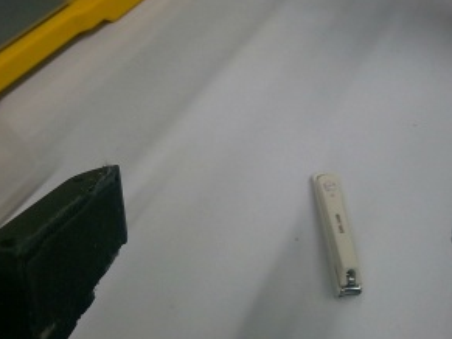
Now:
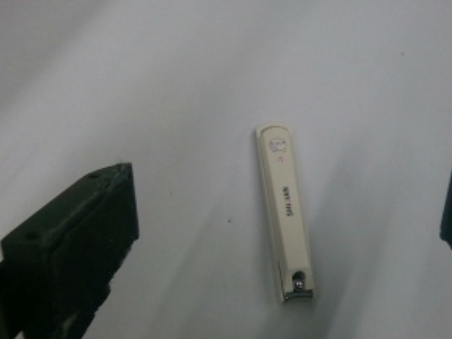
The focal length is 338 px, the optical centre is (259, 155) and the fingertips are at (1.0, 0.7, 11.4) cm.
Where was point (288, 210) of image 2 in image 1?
[340, 229]
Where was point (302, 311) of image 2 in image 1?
[353, 304]
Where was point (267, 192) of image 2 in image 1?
[324, 217]
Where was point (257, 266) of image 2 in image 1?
[317, 271]
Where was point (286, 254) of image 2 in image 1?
[341, 257]
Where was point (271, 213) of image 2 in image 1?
[327, 232]
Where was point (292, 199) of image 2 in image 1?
[343, 222]
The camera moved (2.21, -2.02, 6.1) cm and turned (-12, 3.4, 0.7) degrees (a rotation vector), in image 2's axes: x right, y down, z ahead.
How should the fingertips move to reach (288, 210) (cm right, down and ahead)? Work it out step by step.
In image 1: (340, 229)
Lens distortion: small
Without the rotation = (340, 229) rotated by (12, -3.4, -0.7) degrees = (318, 156)
Parallax in y = 156 - 210 = -54 px
Pixels from centre = 156 - 155 = 1 px
Depth = (focal length * move down - pixels from centre * move ahead) / parallax = (338 * (-2.02) - 1 * 6.1) / (-54) = (-682.76 - 6.1) / (-54) = -688.86 / (-54) = 12.8 cm
Right of the camera = (x - centre x) * depth / focal length = (288 - 259) * 12.8 / 338 = 1.1 cm
Down from the camera = (y - centre y) * depth / focal length = (210 - 155) * 12.8 / 338 = 2.1 cm
Offset = (right, down, depth) - fingertips = (1.1, 2.1, 12.8) - (1.0, 0.7, 11.4) = (0.1, 1.4, 1.4) cm
Between the fingers? maybe
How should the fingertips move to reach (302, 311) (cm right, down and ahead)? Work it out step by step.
In image 1: (353, 304)
Lens distortion: small
Without the rotation = (353, 304) rotated by (12, -3.4, -0.7) degrees = (328, 223)
Parallax in y = 223 - 311 = -88 px
Pixels from centre = 223 - 155 = 68 px
Depth = (focal length * move down - pixels from centre * move ahead) / parallax = (338 * (-2.02) - 68 * 6.1) / (-88) = (-682.76 - 414.8) / (-88) = -1097.56 / (-88) = 12.5 cm
Right of the camera = (x - centre x) * depth / focal length = (302 - 259) * 12.5 / 338 = 1.6 cm
Down from the camera = (y - centre y) * depth / focal length = (311 - 155) * 12.5 / 338 = 5.8 cm
Offset = (right, down, depth) - fingertips = (1.6, 5.8, 12.5) - (1.0, 0.7, 11.4) = (0.6, 5.1, 1.1) cm
Between the fingers? no
